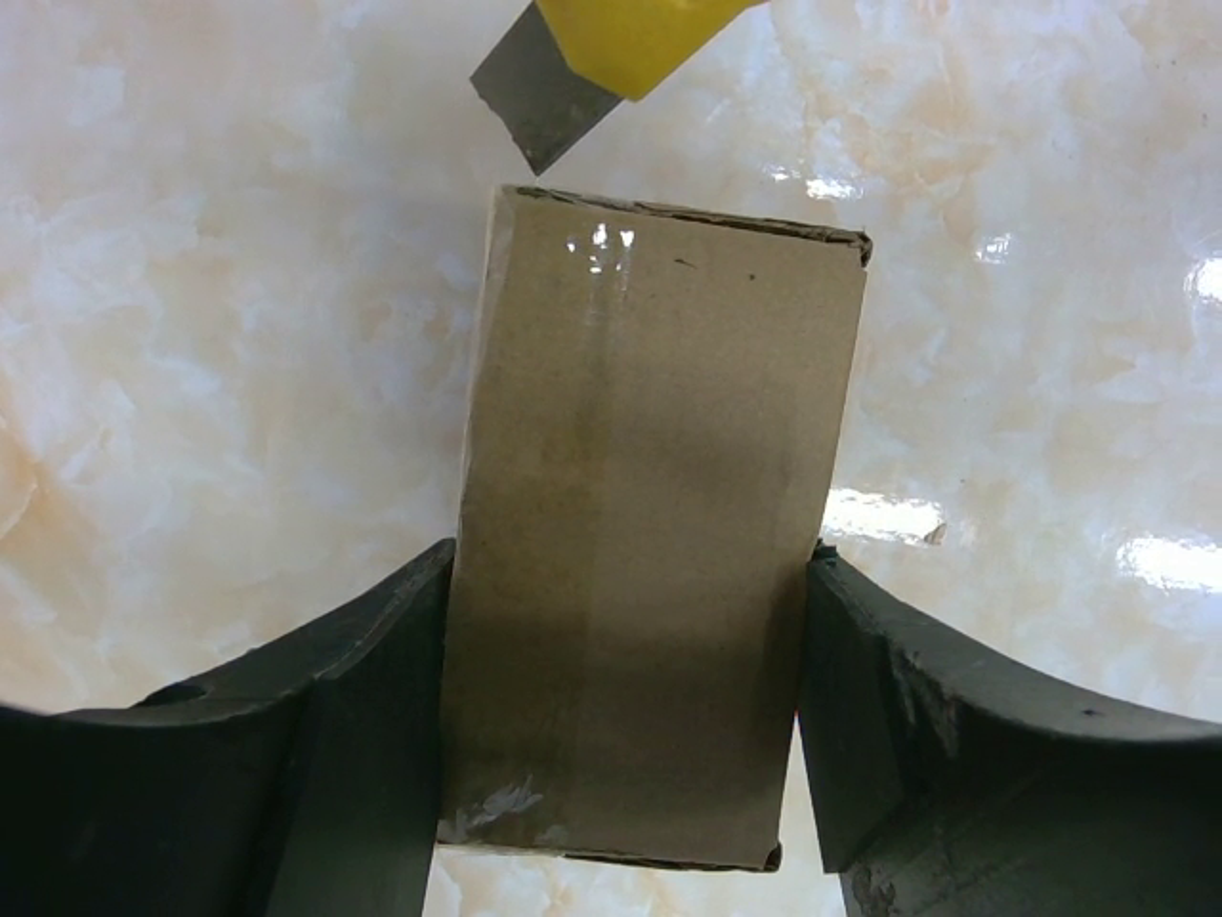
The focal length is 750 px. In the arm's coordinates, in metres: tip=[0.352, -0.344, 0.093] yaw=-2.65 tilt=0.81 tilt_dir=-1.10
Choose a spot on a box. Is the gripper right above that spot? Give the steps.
Box: at (663, 354)
Spot straight below the gripper: (625, 555)
Gap right in the image ≈ 0.006 m
Gap up in the image ≈ 0.038 m
Image right, in the arm's axes = (cos(yaw), sin(yaw)) = (cos(-2.65), sin(-2.65)) = (-0.882, -0.472)
Image up, in the arm's axes = (-sin(yaw), cos(yaw)) = (0.472, -0.882)
Move = gap right * image right + gap up * image up = 0.006 * (-0.882, -0.472) + 0.038 * (0.472, -0.882) = (0.013, -0.036) m
Target = tip + move = (0.352, -0.344) + (0.013, -0.036) = (0.365, -0.380) m
Distance to move = sqrt(0.013^2 + (-0.036)^2) = 0.038 m
Lined up (within 0.02 m)? 0.038 >= 0.02, so no
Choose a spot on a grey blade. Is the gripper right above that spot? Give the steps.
Grey blade: at (548, 106)
Spot straight below the gripper: (625, 555)
Gap right in the image ≈ -0.011 m
Gap up in the image ≈ 0.071 m
Image right, in the arm's axes = (cos(yaw), sin(yaw)) = (cos(-2.65), sin(-2.65)) = (-0.882, -0.472)
Image up, in the arm's axes = (-sin(yaw), cos(yaw)) = (0.472, -0.882)
Move = gap right * image right + gap up * image up = -0.011 * (-0.882, -0.472) + 0.071 * (0.472, -0.882) = (0.043, -0.057) m
Target = tip + move = (0.352, -0.344) + (0.043, -0.057) = (0.395, -0.401) m
Distance to move = sqrt(0.043^2 + (-0.057)^2) = 0.071 m
Lined up (within 0.02 m)? 0.071 >= 0.02, so no
